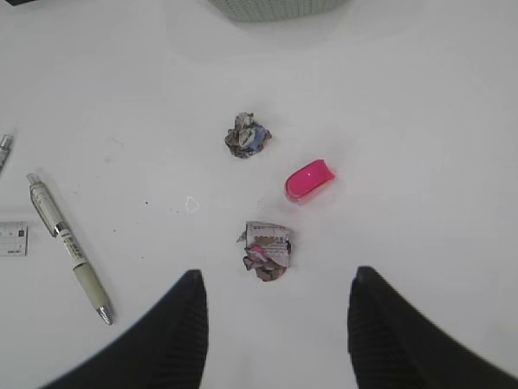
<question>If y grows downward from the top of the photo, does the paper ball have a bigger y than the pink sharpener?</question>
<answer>Yes</answer>
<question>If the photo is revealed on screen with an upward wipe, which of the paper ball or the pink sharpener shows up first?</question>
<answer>The paper ball</answer>
